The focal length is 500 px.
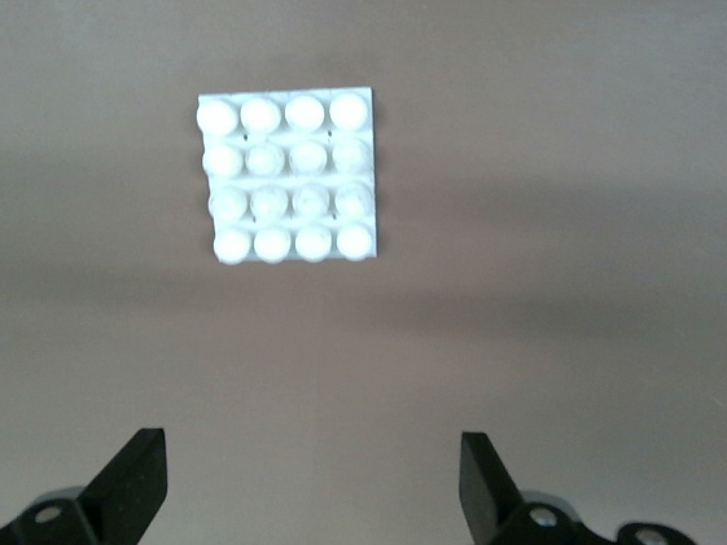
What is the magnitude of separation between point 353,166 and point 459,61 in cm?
10.6

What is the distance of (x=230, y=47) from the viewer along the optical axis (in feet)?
1.159

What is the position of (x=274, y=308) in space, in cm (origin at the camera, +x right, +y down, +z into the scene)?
(-7.5, 3.0, 41.9)

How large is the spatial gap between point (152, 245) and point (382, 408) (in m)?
0.241

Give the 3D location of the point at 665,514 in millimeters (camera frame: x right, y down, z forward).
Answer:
(283, 227, 480)

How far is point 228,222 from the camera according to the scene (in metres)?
0.394

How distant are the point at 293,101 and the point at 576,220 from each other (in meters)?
0.232

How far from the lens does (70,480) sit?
482 mm

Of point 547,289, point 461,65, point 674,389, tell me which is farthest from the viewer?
point 674,389

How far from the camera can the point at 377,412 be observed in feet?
1.475

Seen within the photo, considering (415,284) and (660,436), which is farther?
(660,436)

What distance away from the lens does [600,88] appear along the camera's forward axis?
0.359 m

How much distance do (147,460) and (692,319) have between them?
1.415 feet

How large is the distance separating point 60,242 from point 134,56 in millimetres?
164

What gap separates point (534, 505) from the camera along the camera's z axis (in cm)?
10.9

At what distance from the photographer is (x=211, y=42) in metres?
0.352

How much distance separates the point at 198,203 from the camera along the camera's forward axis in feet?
1.285

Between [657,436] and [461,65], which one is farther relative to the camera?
[657,436]

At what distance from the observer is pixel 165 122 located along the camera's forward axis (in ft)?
1.219

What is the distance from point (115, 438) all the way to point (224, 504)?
122 mm

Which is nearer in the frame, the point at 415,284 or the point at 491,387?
the point at 415,284

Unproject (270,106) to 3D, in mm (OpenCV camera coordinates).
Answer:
(-67, -119, 353)

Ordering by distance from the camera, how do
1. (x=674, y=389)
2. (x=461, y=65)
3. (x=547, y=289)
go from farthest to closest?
1. (x=674, y=389)
2. (x=547, y=289)
3. (x=461, y=65)
